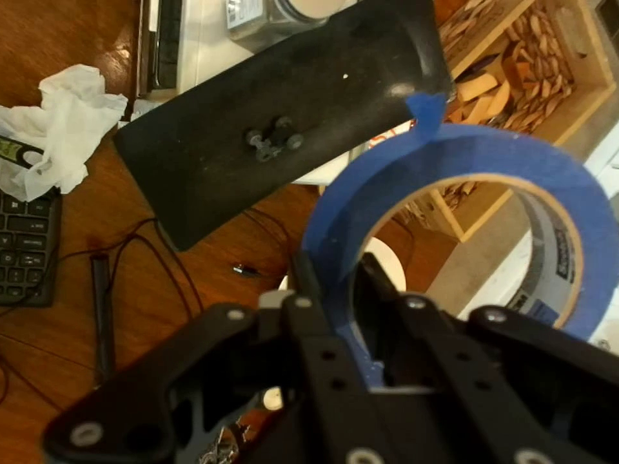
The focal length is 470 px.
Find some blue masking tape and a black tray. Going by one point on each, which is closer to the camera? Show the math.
Blue masking tape: at (472, 151), depth ≈ 14.8 cm
Black tray: at (331, 84), depth ≈ 36.6 cm
Comparison: 14.8 < 36.6
Closer to the camera: blue masking tape
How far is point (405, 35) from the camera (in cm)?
35.8
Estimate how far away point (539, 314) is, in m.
0.18
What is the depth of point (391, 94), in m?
0.38
